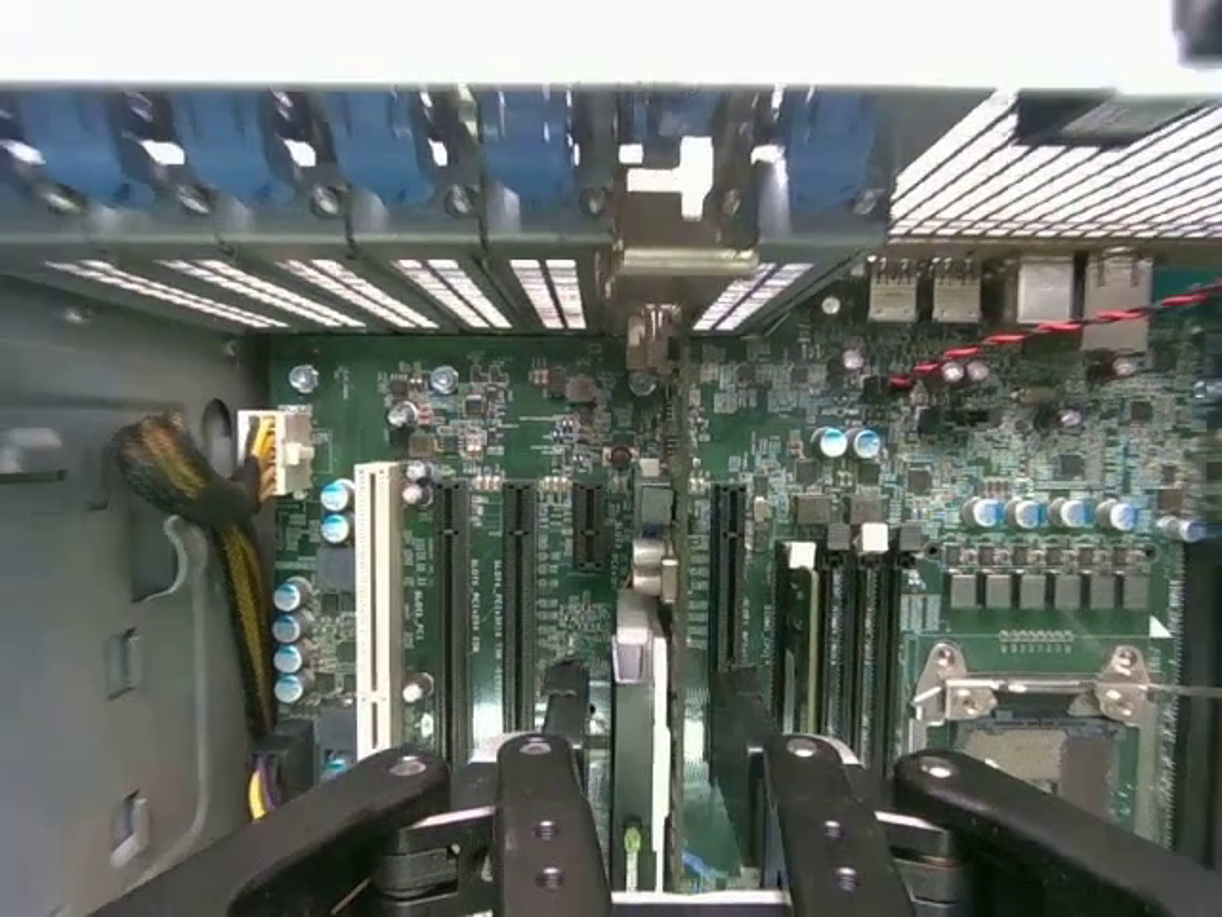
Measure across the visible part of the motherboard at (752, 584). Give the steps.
Real size ≈ 27.1 cm
Edge pixels: (277, 635), (1198, 538)
Size in pixels = sqrt((1198 - 277)^2 + (635 - 538)^2) = 926 px
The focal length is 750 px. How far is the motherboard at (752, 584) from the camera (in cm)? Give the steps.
Depth = focal length * real size / size in pixels = 750 * 27.1 / 926 = 21.9 cm
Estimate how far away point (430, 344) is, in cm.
22.3
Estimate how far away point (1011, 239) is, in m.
0.179
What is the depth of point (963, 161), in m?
0.127
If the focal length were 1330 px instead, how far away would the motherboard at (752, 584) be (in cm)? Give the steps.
Depth = focal length * real size / size in pixels = 1330 * 27.1 / 926 = 38.9 cm
